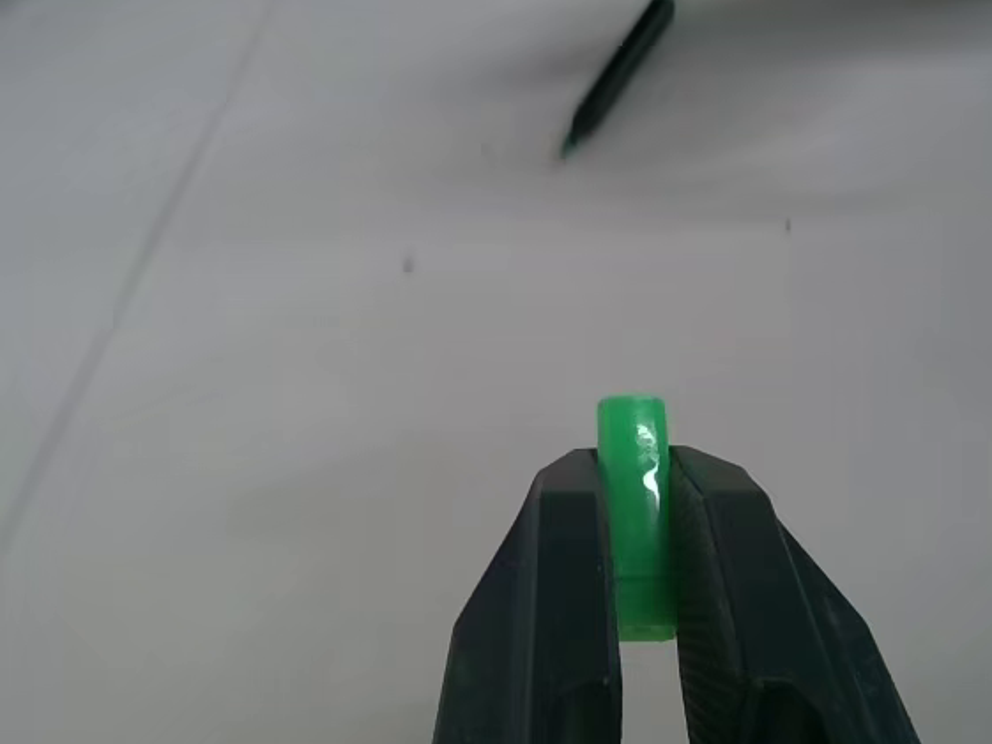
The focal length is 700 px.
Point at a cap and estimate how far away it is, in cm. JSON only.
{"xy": [633, 495], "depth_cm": 9.0}
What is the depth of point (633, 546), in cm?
8.7
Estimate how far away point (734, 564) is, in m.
0.068
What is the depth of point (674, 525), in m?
0.088
